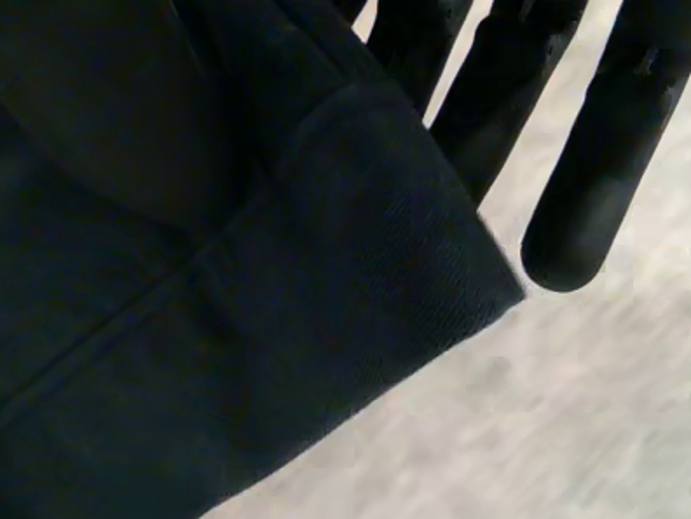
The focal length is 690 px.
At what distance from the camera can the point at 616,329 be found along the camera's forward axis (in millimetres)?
633

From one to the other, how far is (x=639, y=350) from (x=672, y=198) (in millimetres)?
147

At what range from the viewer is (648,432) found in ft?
1.997

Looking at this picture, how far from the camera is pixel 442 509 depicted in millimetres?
635

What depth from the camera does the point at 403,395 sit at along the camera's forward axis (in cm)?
66.4

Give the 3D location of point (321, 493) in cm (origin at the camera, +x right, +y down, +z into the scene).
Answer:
(-2.3, 22.7, 66.3)

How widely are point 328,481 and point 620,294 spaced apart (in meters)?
0.328

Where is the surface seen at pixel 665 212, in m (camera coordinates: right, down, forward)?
(0.301, -0.044, 0.643)

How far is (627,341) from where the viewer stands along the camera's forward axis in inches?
24.74

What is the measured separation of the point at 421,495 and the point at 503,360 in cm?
14.8

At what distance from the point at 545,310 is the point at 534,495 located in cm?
17.0

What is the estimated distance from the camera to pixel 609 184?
128 mm

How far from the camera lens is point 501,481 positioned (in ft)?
2.063

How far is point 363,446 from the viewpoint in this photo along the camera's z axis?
66.3 cm

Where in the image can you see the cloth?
[60,240]
